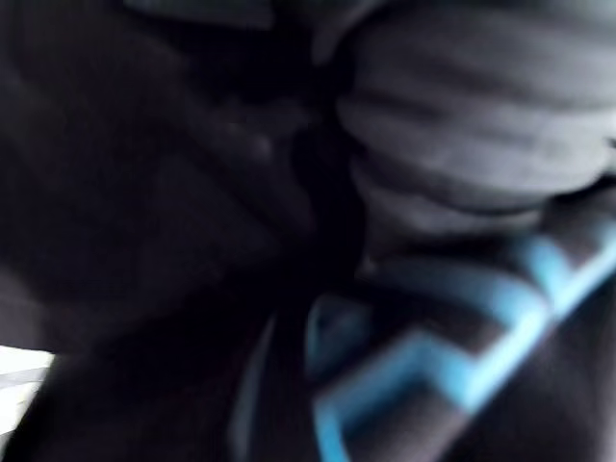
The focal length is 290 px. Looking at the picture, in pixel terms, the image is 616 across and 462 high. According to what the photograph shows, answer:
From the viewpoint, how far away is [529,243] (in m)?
0.080

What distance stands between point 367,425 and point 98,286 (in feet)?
0.282

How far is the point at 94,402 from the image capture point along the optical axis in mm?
120

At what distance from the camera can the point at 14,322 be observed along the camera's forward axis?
91mm

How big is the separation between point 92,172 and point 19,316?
51mm

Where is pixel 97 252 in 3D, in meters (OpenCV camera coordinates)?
(-0.064, 0.004, 0.086)

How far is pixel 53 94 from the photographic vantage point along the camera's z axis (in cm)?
7.9

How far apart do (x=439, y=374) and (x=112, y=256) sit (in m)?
0.102

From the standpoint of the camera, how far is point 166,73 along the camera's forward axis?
0.076m

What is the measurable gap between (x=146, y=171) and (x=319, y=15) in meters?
0.060

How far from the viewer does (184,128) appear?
0.080 metres

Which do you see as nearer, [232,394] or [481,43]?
[481,43]

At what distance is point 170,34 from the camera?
0.239ft

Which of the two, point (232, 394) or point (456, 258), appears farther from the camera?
point (232, 394)

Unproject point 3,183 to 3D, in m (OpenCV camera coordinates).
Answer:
(-0.108, -0.020, 0.100)

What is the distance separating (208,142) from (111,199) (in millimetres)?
35

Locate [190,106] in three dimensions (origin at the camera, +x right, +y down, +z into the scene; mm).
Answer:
(-35, -37, 80)

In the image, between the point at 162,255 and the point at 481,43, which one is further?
the point at 162,255

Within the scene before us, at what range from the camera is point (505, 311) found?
96 millimetres

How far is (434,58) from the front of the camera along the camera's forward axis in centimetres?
6.6
